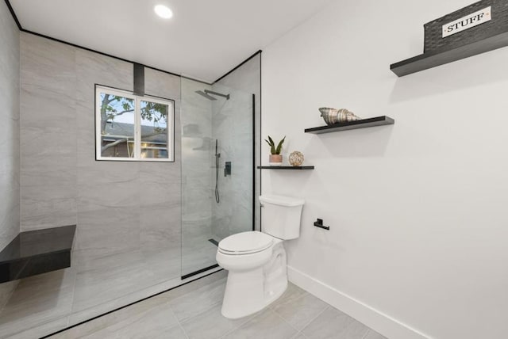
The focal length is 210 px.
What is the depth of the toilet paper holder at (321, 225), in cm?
176.1
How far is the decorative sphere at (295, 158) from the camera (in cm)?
185.0
